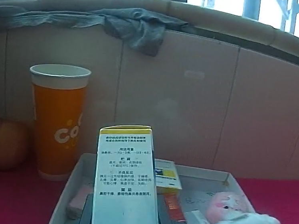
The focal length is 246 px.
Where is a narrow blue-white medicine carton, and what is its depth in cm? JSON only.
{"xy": [124, 207], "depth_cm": 9.0}
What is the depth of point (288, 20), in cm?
54.2
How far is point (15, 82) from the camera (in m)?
0.38
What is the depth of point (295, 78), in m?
0.39
